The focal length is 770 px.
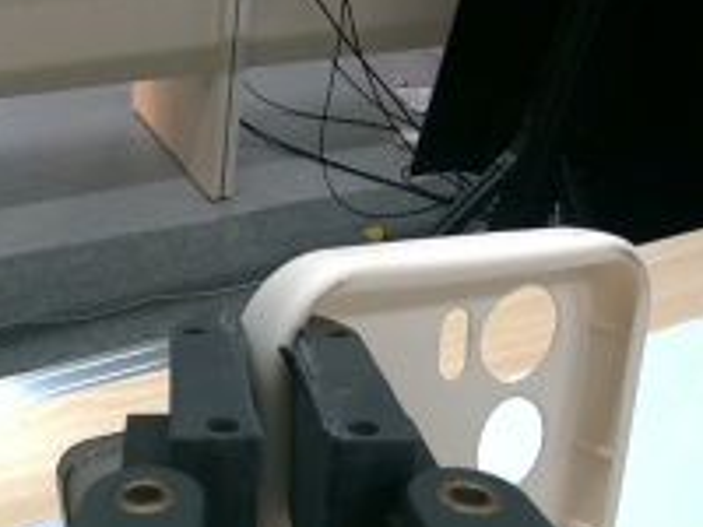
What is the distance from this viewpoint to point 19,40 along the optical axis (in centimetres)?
142.7

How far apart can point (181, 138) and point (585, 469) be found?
1853 millimetres

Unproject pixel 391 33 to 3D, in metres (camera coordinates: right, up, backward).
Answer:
(0.083, 0.532, -1.870)

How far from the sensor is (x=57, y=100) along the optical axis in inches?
87.64

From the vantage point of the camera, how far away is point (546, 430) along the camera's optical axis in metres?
0.203

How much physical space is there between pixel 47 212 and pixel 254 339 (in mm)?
1767

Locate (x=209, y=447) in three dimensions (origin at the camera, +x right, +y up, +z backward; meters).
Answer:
(-0.015, -0.019, -0.078)

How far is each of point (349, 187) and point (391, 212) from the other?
0.145m

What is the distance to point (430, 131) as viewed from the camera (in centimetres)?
169.0

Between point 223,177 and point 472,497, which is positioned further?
point 223,177

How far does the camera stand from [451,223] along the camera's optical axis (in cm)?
160.0

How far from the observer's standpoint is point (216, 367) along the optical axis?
95 millimetres

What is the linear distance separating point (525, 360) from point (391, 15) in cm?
146.7

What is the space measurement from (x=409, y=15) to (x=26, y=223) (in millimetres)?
1011

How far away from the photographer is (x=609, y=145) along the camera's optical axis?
1524 millimetres

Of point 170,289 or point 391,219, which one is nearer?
point 170,289

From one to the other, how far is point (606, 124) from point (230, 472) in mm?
1536

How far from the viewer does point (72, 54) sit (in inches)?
59.04

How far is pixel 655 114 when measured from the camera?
4.685 feet

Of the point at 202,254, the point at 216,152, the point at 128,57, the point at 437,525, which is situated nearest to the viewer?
the point at 437,525

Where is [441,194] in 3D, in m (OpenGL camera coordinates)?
(0.210, 0.166, -1.991)

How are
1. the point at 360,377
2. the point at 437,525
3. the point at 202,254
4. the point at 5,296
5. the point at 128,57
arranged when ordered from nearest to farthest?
1. the point at 437,525
2. the point at 360,377
3. the point at 5,296
4. the point at 128,57
5. the point at 202,254

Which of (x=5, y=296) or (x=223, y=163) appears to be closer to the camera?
(x=5, y=296)
